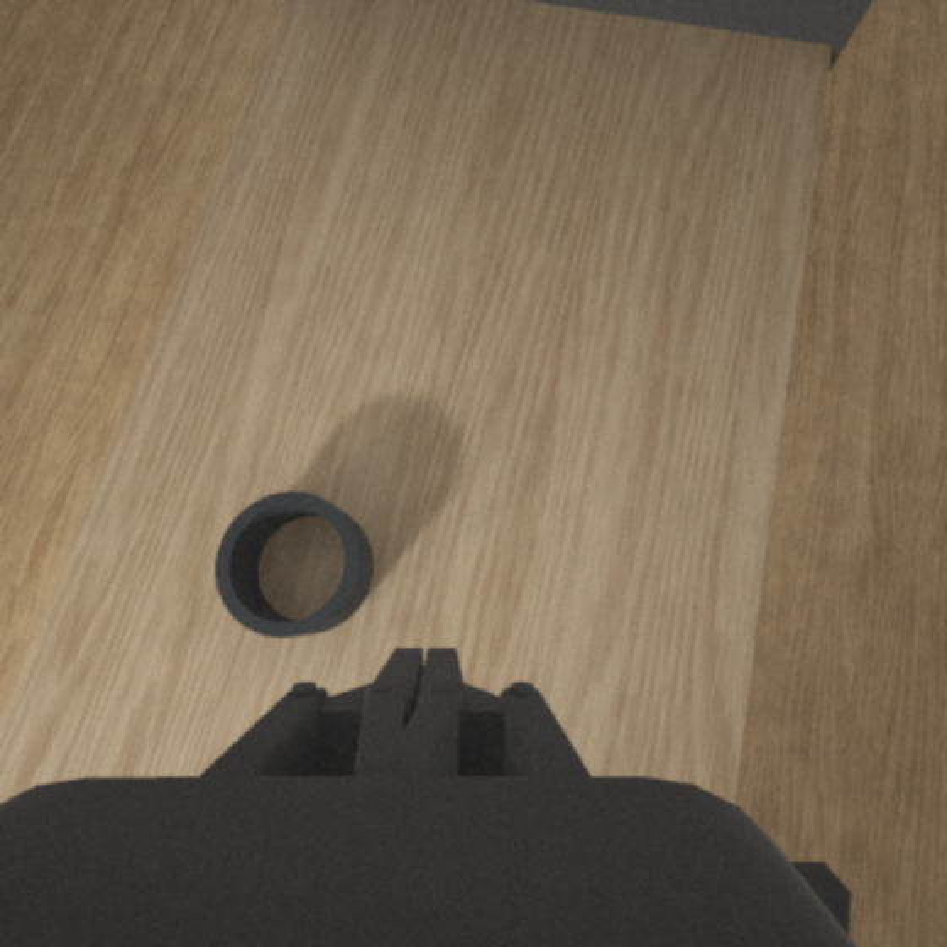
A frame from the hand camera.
Query: How big is the sideways gap from the hand to the roll of tape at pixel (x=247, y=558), and which way, in inches? Roughly is fine.
Result: left by 6 inches
Query: How distant is the spot at pixel (x=633, y=509) from the gripper fingertips, in inches? Roughly is fine.
Result: 12 inches
Query: In the wrist camera, up or down from the end effector centerline, how far is the spot at pixel (x=594, y=335), in inches? Roughly is fine.
Result: up by 6 inches
Query: After a 6 inches push forward along its pointing axis, is the end effector still shy of the roll of tape?
Result: yep
Query: How far away from the fingertips is the spot at pixel (x=511, y=486), in inches? Roughly is fine.
Result: 12 inches
Query: quick check: the spot at pixel (x=594, y=335) left or right of the tool tip
Result: right
